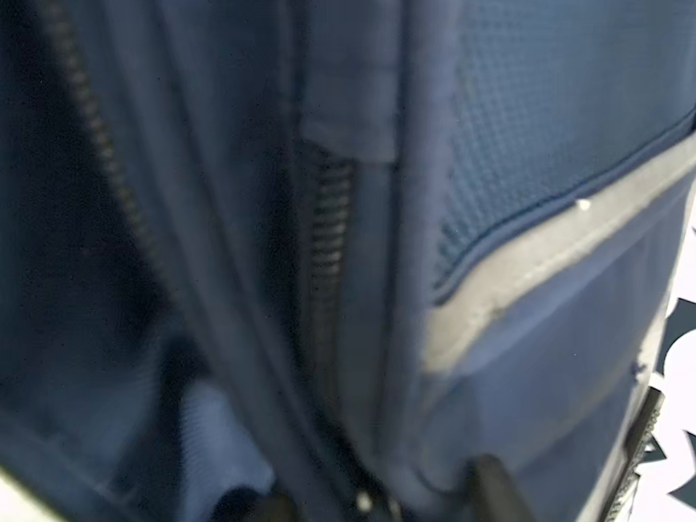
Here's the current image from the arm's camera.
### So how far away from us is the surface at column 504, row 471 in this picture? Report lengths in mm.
87

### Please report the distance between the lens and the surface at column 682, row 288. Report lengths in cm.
66.6

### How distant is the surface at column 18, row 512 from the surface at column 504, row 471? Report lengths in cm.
11.4

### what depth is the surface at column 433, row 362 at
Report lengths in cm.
8.2

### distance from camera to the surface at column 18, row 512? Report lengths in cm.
12.6

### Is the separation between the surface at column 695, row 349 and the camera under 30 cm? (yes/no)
no

